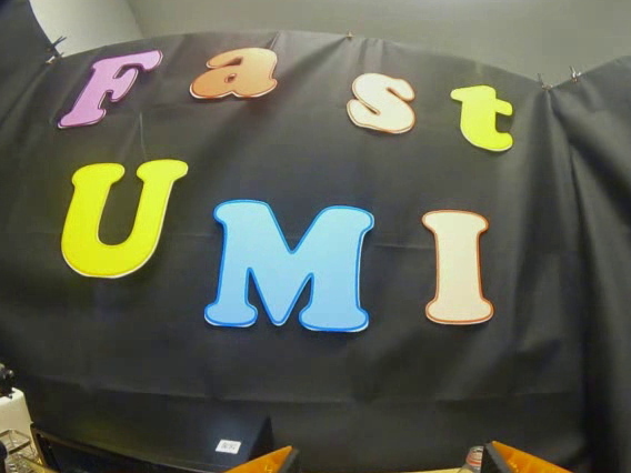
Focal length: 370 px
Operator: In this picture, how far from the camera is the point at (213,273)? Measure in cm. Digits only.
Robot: 69.9
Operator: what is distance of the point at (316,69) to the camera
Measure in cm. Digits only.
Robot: 89.3
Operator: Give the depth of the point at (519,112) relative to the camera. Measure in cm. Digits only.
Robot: 89.9
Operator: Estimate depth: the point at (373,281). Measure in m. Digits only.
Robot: 0.698
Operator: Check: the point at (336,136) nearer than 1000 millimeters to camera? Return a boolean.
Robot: True
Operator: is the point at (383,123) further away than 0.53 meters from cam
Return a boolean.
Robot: True
